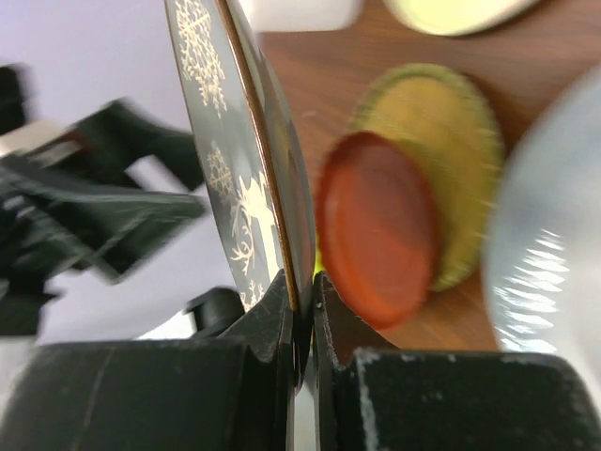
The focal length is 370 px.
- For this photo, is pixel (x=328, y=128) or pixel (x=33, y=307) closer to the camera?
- pixel (x=33, y=307)
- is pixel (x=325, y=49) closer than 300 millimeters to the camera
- no
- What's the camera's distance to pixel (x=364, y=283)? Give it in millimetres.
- 358 millimeters
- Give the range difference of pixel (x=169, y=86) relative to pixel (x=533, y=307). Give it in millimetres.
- 429 millimeters
